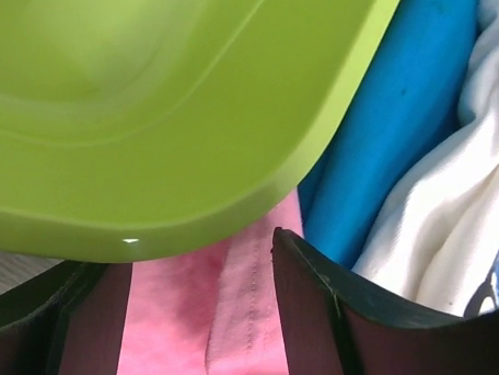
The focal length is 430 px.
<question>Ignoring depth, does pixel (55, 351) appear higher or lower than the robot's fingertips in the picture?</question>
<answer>lower</answer>
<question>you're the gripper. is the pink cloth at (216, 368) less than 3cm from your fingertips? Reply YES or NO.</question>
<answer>NO</answer>
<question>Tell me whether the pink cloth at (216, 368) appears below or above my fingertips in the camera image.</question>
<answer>below</answer>
